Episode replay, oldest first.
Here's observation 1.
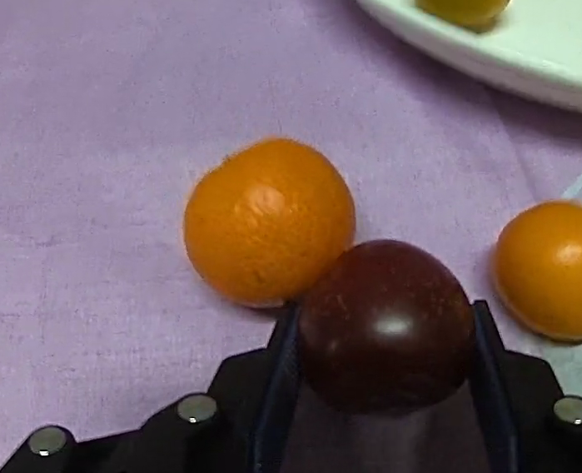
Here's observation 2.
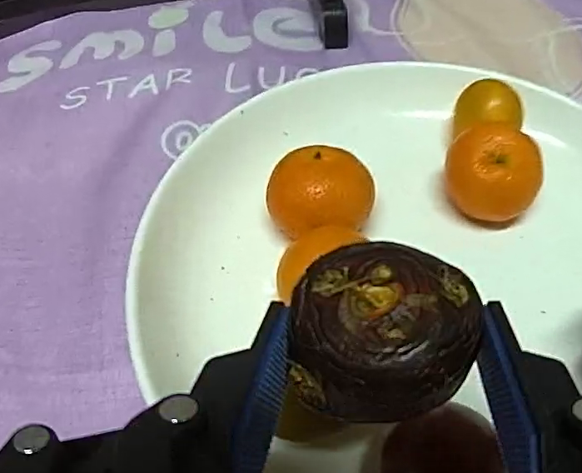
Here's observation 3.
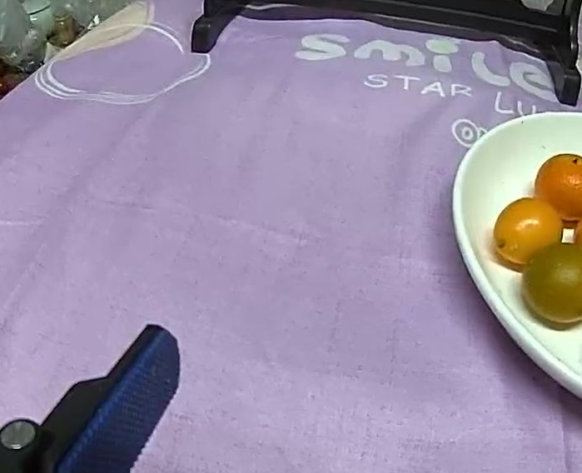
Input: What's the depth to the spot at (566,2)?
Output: Somewhere near 15.6 inches.
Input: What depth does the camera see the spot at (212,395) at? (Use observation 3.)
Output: The spot at (212,395) sits about 8.3 inches away.
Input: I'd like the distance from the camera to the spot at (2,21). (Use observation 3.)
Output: The camera is 34.8 inches from the spot at (2,21).
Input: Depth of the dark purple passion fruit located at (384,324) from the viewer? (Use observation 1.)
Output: 3.9 inches or so.
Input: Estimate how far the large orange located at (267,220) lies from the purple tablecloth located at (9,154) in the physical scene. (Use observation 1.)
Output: Somewhere around 5.2 inches.
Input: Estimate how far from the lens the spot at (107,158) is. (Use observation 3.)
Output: It's about 12.3 inches away.
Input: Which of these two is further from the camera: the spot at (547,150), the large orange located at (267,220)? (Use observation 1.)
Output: The spot at (547,150) is farther.
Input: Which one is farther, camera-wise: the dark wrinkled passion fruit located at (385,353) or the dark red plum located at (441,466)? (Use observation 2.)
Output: The dark red plum, it's more distant.
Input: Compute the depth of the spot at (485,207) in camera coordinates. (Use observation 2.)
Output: 8.2 inches or so.
